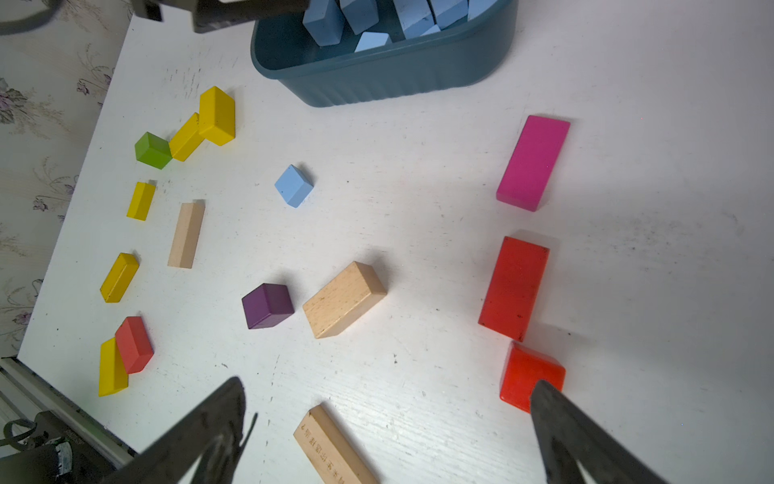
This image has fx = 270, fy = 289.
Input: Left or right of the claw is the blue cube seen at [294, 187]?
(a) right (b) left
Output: b
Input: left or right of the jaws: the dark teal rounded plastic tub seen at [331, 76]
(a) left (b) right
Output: a
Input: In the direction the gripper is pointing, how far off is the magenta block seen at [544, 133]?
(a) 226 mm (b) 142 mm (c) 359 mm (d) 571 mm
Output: b
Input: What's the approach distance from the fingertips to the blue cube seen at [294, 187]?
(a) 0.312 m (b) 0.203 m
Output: b
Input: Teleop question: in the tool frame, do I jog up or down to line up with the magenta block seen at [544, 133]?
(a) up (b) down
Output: a
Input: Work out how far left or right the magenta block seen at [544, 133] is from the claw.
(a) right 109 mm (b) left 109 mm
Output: a
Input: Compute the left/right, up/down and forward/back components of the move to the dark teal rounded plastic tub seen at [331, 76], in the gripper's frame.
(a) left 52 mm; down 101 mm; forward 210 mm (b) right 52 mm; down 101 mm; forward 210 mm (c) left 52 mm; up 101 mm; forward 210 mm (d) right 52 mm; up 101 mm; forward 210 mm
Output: c
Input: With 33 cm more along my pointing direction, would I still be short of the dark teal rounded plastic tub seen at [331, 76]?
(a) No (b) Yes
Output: a
